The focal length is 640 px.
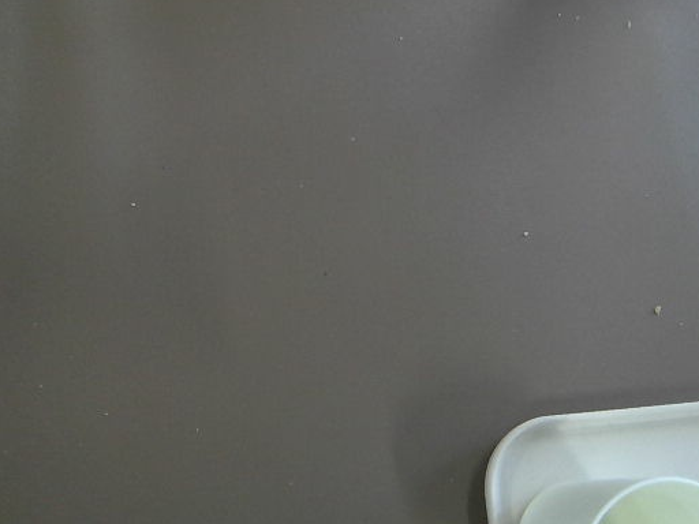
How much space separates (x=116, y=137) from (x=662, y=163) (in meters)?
0.302

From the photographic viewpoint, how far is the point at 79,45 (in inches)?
13.09

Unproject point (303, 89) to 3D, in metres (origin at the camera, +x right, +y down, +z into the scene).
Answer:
(-0.025, -0.093, 0.343)

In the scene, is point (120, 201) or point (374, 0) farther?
point (374, 0)

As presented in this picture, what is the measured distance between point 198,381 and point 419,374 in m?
0.107

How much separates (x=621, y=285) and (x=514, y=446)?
0.356ft

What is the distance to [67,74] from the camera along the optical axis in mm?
328

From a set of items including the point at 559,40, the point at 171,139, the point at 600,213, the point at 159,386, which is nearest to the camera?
the point at 159,386

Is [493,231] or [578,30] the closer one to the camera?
[493,231]

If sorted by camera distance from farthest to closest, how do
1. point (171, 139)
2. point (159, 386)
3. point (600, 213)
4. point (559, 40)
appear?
point (559, 40)
point (600, 213)
point (171, 139)
point (159, 386)

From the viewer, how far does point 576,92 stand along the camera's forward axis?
0.366 metres

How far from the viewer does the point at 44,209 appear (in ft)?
1.019

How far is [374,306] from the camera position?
0.321 meters

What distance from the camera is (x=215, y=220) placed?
0.320 meters

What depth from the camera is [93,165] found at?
1.046ft

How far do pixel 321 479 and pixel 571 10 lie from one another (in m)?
0.305

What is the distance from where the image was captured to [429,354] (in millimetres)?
319

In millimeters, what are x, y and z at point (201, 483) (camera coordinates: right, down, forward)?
(-67, 101, 291)

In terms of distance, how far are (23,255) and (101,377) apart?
0.226 ft

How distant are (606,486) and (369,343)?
124mm

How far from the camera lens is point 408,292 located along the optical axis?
32.5cm

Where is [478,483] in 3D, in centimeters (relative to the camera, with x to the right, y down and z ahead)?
(6.3, 10.8, 30.7)

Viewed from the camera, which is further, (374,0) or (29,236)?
(374,0)
